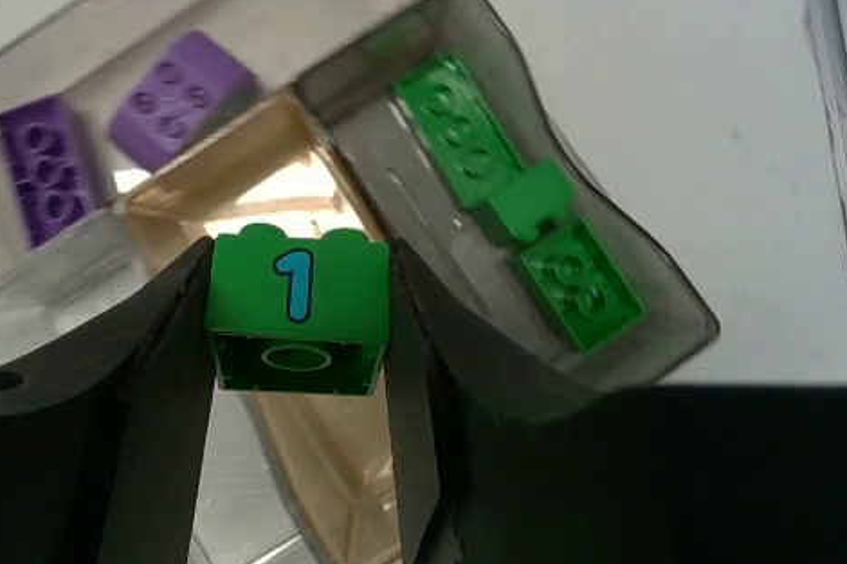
If you tore the picture into two strips with a vertical tear separating the green brick near [572, 276] from the green lego near [300, 307], which strip would the green lego near [300, 307] be on, the right or left strip?
left
Which would be the incorrect pick if the instruction was 'take the one on the right in this view', the green brick near [572, 276] or the green lego near [300, 307]?
the green lego
When painting this scene from back to front, would the green lego near [300, 307] be painted before the green brick near [572, 276]?
no
Suppose the green lego near [300, 307] and the green brick near [572, 276] were aligned directly in front of the lens, one behind the other. Which would hide the other, the green lego near [300, 307] or the green brick near [572, 276]?
the green lego
